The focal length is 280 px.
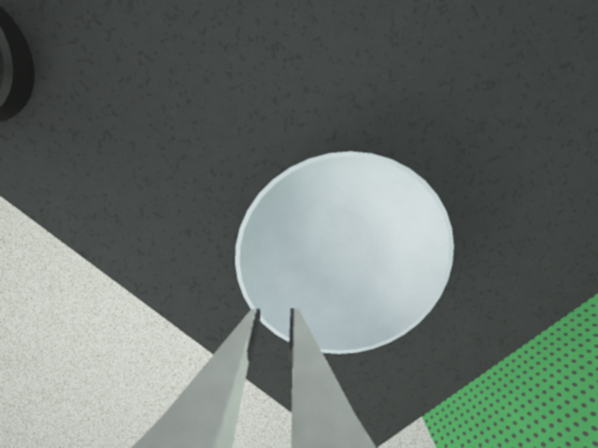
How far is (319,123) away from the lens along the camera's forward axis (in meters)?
0.223

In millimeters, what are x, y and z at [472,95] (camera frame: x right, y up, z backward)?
(134, 99, -218)

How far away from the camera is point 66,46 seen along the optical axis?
8.09 inches

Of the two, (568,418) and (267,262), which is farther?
(568,418)

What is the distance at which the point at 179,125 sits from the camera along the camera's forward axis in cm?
22.2

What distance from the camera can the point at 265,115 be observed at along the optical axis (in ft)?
0.723

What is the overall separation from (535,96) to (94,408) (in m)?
2.021

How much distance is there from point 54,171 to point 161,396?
158.5cm

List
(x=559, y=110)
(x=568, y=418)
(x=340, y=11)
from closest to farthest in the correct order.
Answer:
(x=340, y=11), (x=559, y=110), (x=568, y=418)

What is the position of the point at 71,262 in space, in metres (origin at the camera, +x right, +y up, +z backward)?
(-0.978, -0.167, -1.217)

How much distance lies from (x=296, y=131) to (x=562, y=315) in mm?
309

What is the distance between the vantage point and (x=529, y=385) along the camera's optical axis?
0.509 meters

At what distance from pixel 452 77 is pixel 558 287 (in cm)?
22.0

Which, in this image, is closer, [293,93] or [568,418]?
[293,93]

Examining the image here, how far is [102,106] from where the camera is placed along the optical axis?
217 millimetres

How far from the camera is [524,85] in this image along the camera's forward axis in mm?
217

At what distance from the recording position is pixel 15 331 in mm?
1311

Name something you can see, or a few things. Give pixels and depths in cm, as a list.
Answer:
- bowl (345, 250): 24.9 cm
